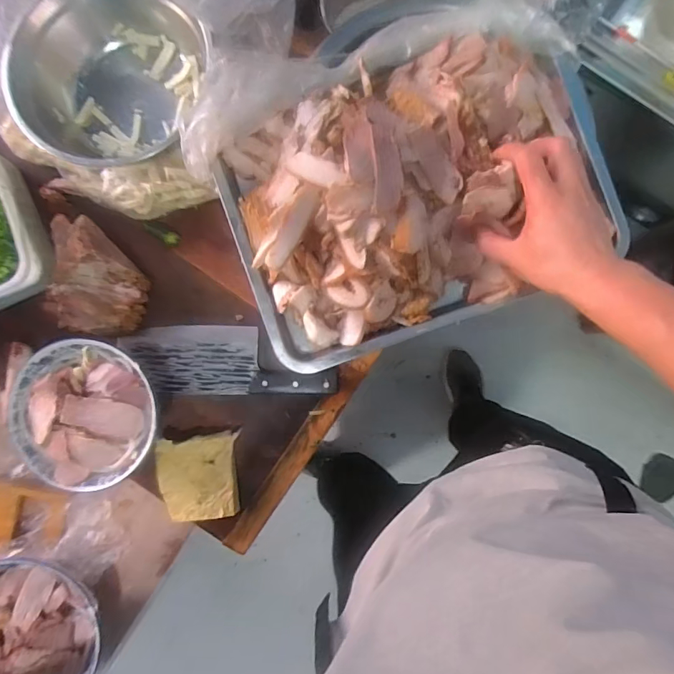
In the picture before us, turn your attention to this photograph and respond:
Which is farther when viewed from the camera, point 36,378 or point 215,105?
point 36,378

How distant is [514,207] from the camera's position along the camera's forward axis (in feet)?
1.49

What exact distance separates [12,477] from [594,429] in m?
1.53

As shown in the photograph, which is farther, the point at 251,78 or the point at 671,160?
the point at 671,160

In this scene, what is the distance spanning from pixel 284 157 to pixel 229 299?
255 mm

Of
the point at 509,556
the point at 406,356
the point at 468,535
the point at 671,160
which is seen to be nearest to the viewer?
the point at 509,556

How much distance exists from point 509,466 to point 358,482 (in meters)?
0.92

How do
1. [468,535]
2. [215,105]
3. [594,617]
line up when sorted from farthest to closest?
[215,105]
[468,535]
[594,617]

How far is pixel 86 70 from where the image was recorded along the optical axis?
584 millimetres

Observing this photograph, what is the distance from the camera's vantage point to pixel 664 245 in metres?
1.05

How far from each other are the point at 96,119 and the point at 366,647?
0.67 m

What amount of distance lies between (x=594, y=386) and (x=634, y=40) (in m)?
1.03

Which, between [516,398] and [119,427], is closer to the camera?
[119,427]

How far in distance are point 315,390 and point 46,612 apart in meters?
0.47

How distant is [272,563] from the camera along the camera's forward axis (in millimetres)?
1493

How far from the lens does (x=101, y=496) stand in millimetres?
694

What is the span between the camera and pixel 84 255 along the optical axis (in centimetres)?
60.0

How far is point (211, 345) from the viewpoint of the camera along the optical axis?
2.139ft

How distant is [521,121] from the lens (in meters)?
0.48

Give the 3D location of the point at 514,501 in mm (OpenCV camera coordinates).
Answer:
(168, 155, 442)

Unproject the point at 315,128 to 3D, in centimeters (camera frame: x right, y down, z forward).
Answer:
(-2.2, -20.8, 46.7)

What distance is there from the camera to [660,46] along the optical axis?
0.73 meters

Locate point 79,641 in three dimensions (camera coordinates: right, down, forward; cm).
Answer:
(-35.3, 41.7, 64.1)
